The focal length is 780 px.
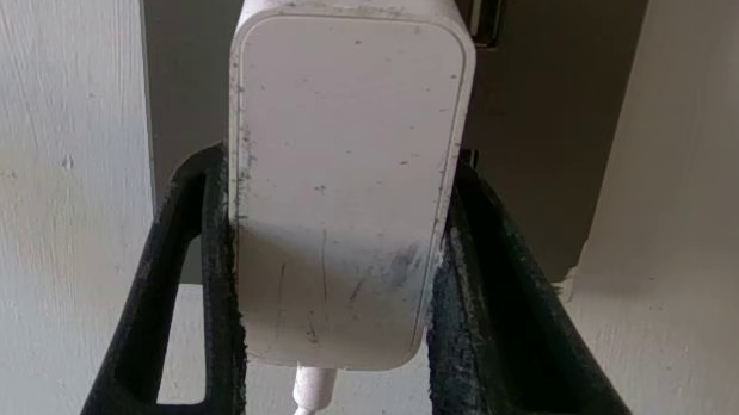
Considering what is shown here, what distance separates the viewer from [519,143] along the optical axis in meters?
0.158

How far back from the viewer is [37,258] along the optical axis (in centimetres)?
17.9

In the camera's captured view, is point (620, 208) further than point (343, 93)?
Yes

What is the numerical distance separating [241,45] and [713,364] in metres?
0.144

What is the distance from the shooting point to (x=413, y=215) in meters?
0.112

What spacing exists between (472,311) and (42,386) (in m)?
0.146

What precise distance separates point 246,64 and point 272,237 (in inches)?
1.05

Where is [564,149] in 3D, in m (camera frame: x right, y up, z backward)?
(0.037, 0.011, -0.159)

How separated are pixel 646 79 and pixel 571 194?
0.086 feet

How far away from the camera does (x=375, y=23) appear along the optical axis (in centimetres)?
9.8

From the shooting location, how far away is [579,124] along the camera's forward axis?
0.514 ft

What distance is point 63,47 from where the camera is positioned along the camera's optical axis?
155 millimetres

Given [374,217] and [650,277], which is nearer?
[374,217]

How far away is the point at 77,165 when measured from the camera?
0.551 feet

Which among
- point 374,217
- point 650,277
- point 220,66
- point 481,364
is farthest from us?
point 650,277

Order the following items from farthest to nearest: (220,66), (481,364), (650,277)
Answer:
(650,277) > (220,66) > (481,364)

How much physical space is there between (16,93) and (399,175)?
97mm

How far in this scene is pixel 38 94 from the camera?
160 mm

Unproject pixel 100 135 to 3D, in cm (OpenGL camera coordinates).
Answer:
(-5.9, 1.6, -16.5)

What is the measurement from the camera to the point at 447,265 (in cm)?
11.1

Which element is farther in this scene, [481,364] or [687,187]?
[687,187]

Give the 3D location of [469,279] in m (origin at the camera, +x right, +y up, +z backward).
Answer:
(0.012, -0.009, -0.102)
